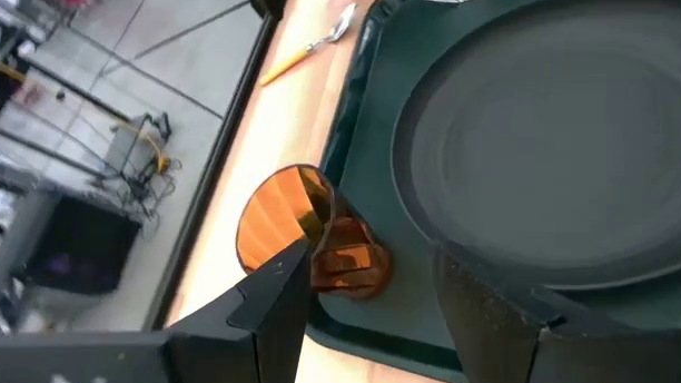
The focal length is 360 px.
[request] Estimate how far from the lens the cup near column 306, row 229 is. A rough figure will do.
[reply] about 31 centimeters
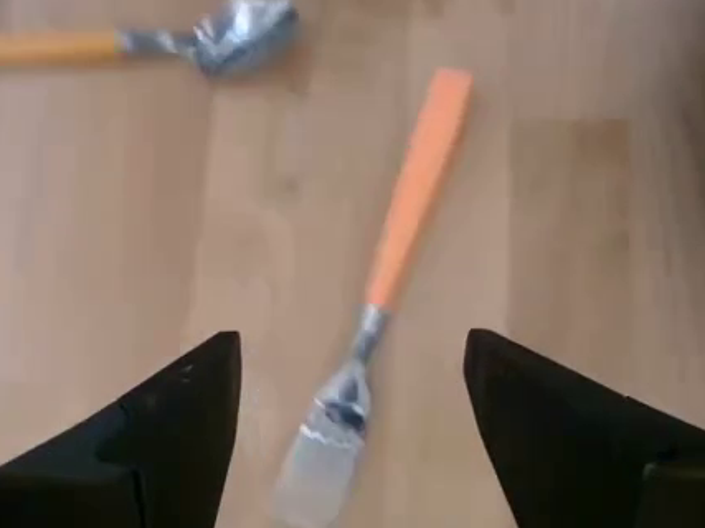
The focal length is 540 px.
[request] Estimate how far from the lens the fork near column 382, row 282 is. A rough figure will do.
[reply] about 24 centimeters
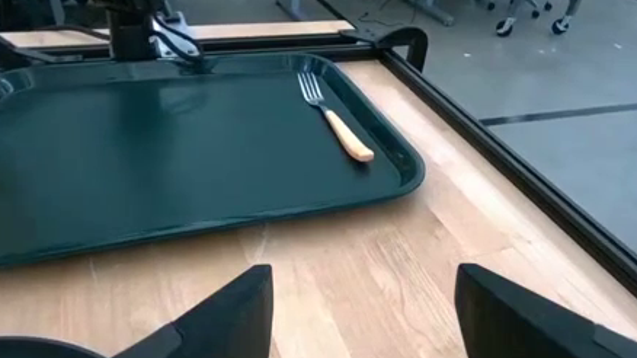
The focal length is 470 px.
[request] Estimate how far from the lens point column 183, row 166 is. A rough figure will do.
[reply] about 46 centimeters
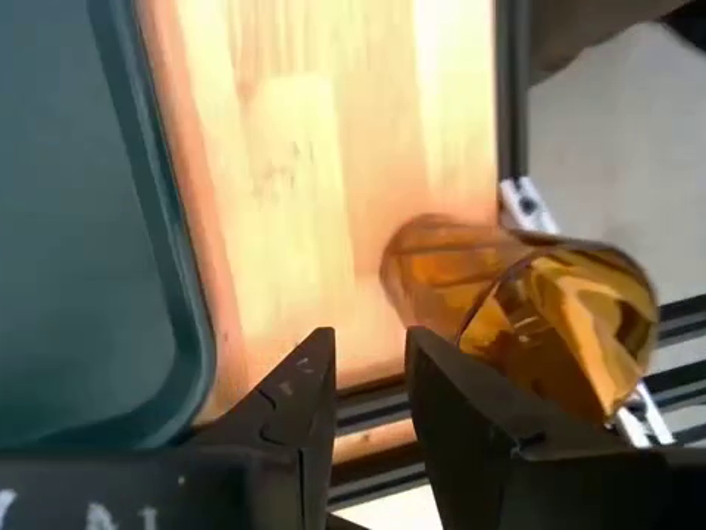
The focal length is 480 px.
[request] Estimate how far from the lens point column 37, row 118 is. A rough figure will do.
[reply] about 21 centimeters
